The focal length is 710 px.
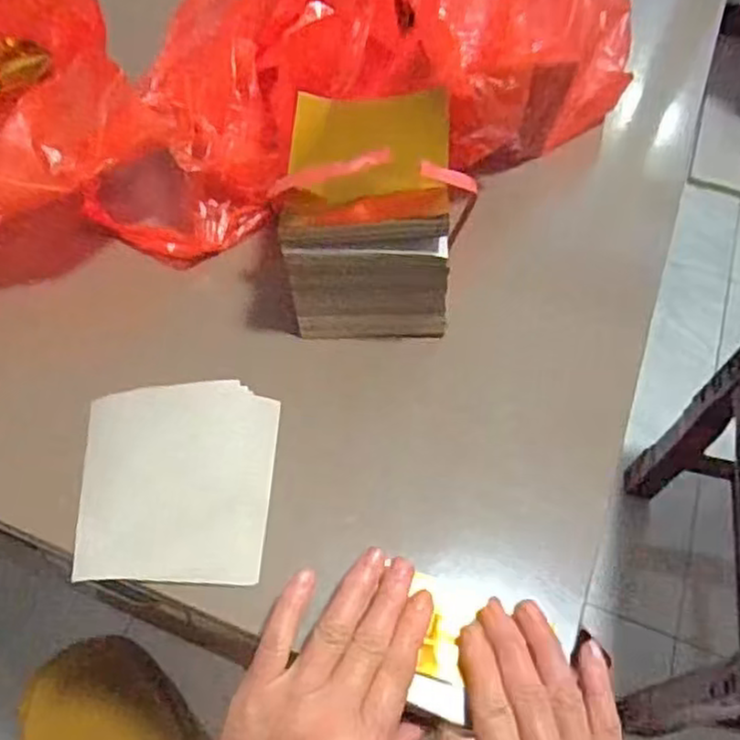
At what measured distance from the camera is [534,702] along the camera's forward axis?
321 mm

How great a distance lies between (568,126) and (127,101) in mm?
324

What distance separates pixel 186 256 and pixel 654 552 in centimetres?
107.5

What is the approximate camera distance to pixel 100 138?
43.3cm

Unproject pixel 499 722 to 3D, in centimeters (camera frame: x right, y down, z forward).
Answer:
(5.7, 15.7, 31.3)

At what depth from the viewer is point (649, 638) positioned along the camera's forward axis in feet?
4.04

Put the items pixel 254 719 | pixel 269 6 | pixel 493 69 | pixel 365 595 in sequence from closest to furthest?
1. pixel 254 719
2. pixel 365 595
3. pixel 493 69
4. pixel 269 6

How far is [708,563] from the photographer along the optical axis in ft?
3.92

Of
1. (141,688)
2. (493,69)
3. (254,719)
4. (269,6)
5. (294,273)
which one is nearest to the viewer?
(254,719)

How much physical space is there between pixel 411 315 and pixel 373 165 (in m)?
0.09

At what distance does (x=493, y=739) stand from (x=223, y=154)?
0.38 metres

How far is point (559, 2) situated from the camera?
465mm

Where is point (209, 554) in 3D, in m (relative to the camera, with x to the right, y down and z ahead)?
(-0.084, 0.097, 0.361)

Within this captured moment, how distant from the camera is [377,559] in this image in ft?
1.12

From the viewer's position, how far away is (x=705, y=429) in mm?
1122

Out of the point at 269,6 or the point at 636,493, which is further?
the point at 636,493

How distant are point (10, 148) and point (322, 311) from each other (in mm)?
221

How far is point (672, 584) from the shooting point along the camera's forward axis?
1.23 metres

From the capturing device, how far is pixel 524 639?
0.34m

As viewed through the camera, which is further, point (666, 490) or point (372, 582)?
point (666, 490)

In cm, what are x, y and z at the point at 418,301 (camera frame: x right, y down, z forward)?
(2.8, -4.0, 42.6)

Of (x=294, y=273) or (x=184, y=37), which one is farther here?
(x=184, y=37)

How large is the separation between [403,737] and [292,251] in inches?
10.20
